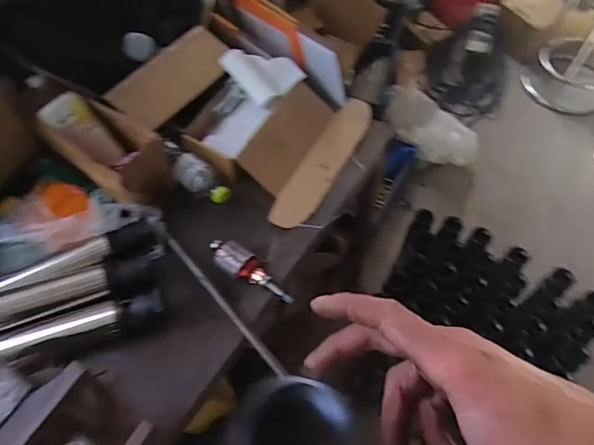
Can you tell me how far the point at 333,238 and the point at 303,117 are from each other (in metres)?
0.453

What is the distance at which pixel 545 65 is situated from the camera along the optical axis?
79.49 inches

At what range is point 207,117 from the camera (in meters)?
0.908

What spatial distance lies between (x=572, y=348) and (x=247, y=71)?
1006 millimetres

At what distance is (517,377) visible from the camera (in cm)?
22.3

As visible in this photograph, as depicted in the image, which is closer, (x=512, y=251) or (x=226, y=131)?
(x=226, y=131)

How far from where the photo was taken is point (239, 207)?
2.849 feet

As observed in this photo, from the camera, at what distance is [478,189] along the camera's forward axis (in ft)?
6.333

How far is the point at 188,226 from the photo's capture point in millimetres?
838

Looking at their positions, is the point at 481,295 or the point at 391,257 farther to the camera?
the point at 391,257

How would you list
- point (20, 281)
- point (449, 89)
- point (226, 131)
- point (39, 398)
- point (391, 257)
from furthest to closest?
1. point (449, 89)
2. point (391, 257)
3. point (226, 131)
4. point (20, 281)
5. point (39, 398)

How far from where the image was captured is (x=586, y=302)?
115.6 cm

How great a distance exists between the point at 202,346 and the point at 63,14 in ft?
2.282

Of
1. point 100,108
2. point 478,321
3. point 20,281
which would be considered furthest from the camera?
point 478,321

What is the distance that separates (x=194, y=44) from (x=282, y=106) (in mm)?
229

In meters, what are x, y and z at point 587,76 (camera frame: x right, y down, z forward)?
(1.246, -0.630, 1.964)

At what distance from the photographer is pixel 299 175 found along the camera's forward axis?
90.3cm

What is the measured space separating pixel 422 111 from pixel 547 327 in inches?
38.59

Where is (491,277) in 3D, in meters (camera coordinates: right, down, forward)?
(0.504, 0.145, 1.174)

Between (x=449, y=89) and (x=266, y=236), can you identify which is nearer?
(x=266, y=236)

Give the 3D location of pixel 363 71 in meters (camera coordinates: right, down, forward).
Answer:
(0.309, -0.713, 2.087)

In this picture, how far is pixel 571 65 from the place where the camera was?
189.4cm

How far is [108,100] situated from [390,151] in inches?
40.73
